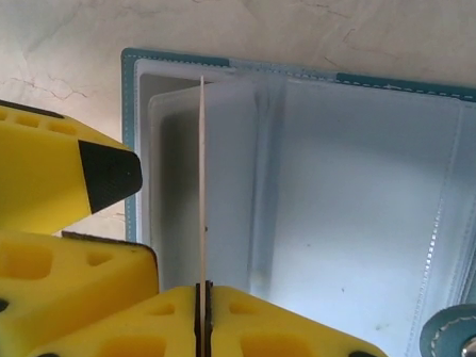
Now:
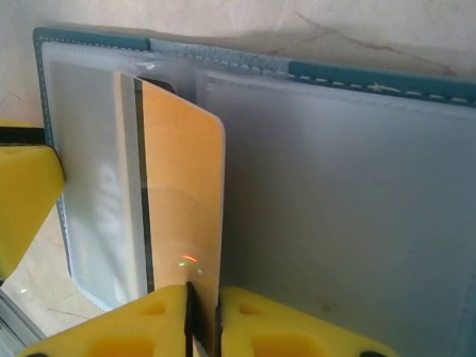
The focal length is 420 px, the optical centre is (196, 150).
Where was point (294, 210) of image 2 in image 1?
[310, 173]
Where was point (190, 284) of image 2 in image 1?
on the gripper
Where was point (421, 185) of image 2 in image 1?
[387, 155]
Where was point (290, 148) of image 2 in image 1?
[311, 135]
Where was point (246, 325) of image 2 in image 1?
on the gripper
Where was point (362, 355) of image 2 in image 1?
on the gripper
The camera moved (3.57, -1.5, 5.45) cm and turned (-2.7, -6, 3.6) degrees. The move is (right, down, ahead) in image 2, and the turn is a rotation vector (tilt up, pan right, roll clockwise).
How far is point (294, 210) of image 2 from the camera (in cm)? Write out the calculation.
Same point in image 1: (310, 173)
Lens distortion: small
With the camera's turn undone = (310, 173) rotated by (2.7, 6, -3.6) degrees = (359, 145)
Disparity in x = 359 - 294 = 65 px
Pixels from centre = 359 - 196 = 163 px
Depth = (focal length * move right - pixels from centre * move ahead) / disparity = (420 * 3.57 - 163 * 5.45) / 65 = (1499.4 - 888.35) / 65 = 611.05 / 65 = 9.4 cm
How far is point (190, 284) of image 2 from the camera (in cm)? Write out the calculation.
Same point in image 1: it moves with the camera, so can't triangulate
Estimated depth: about 9.8 cm
